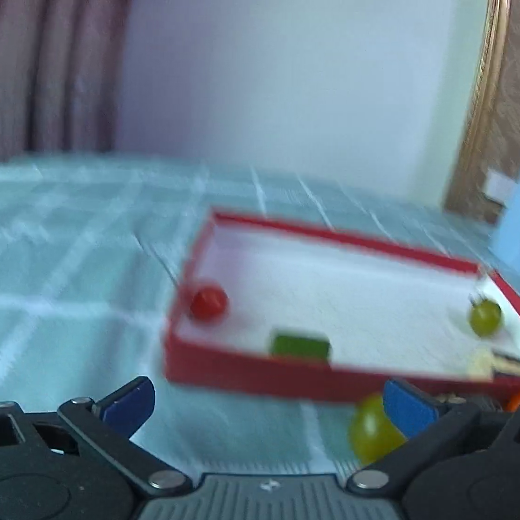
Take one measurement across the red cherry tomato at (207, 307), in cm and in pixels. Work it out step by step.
Physical size ≈ 2.4 cm
Edges: (204, 321), (213, 285)
Apparent size = √((213 - 204)² + (321 - 285)²) = 37 px
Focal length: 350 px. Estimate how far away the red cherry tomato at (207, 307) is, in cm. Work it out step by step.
Depth = focal length · physical size / apparent size = 350 · 2.4 / 37 = 22.7 cm
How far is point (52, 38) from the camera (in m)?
0.62
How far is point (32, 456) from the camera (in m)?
0.06
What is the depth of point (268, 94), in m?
1.03
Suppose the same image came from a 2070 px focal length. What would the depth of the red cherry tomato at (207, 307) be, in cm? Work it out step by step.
Depth = focal length · physical size / apparent size = 2070 · 2.4 / 37 = 134.3 cm
